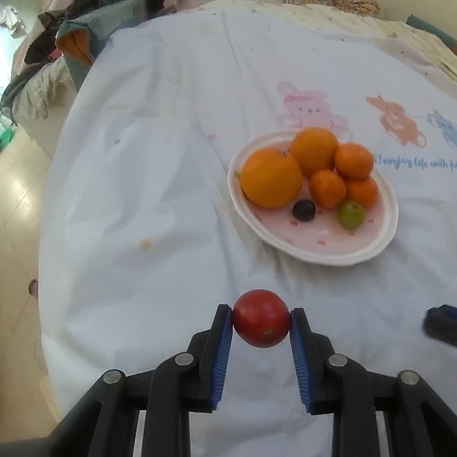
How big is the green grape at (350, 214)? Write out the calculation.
True span ≈ 3.0 cm
Opposite edges: (340, 205), (361, 225)
Apparent span = √((361 - 340)² + (225 - 205)²) = 29 px
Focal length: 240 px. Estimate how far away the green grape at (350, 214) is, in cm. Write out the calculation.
Depth = focal length · true span / apparent span = 240 · 3.0 / 29 = 24.8 cm
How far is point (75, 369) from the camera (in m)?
0.15
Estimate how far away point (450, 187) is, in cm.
29.1
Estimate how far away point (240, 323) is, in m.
0.11
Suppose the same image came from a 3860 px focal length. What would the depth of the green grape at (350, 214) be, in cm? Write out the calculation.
Depth = focal length · true span / apparent span = 3860 · 3.0 / 29 = 399.3 cm
